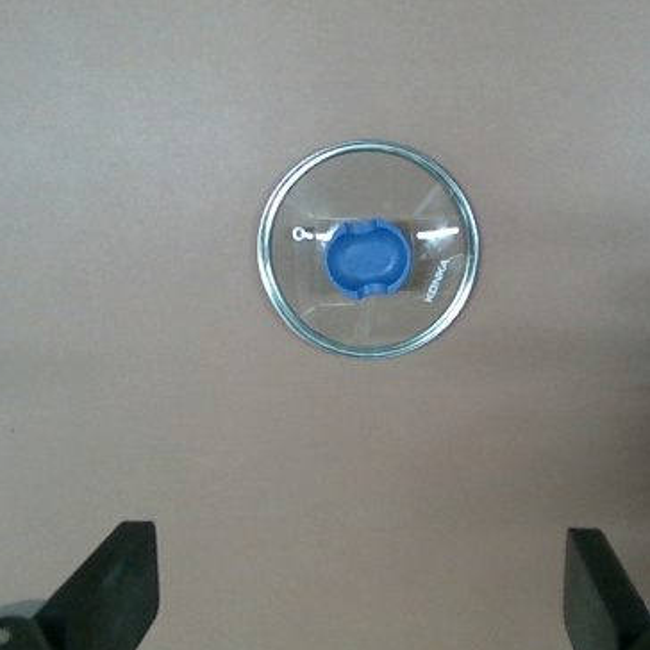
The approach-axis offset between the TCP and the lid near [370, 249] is 335 mm.
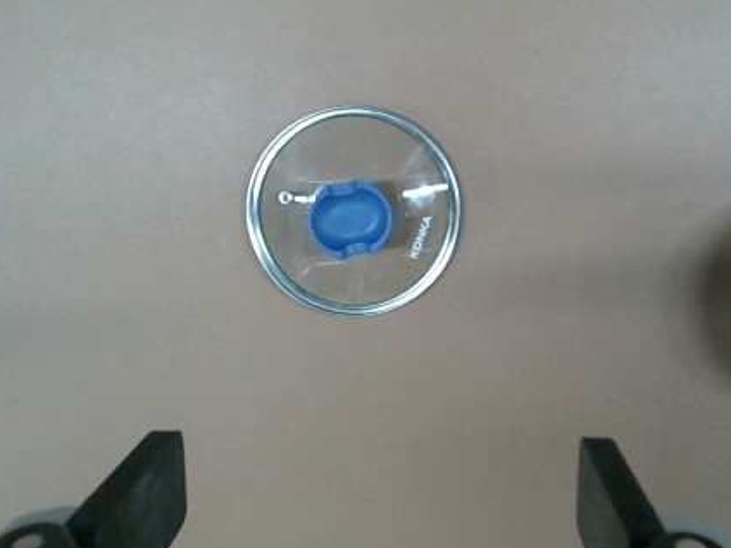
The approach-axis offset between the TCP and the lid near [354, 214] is 328 mm.
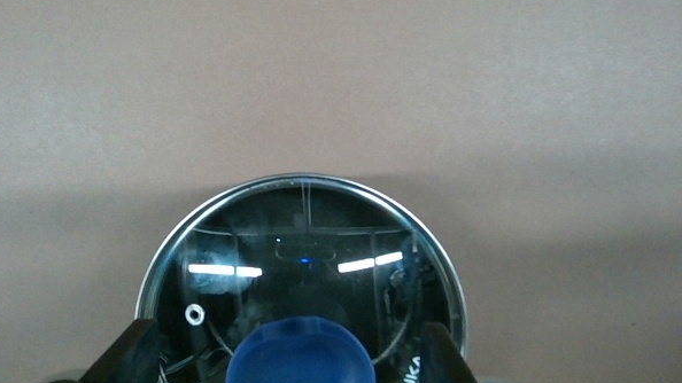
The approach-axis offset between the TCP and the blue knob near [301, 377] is 14 mm.
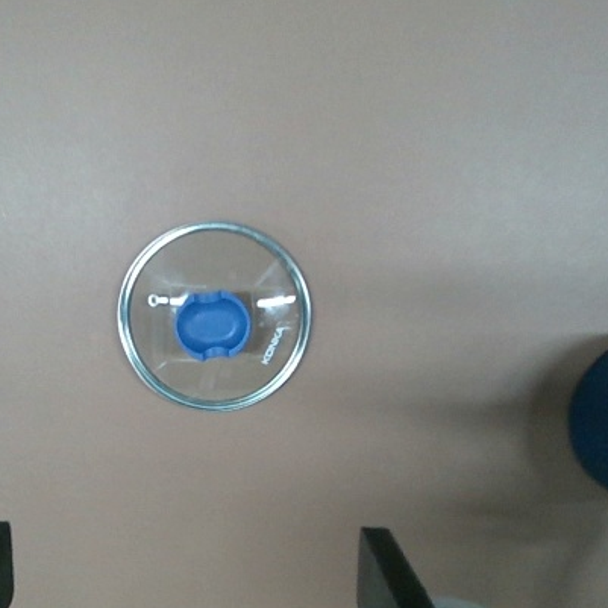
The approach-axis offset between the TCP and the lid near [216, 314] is 317 mm.
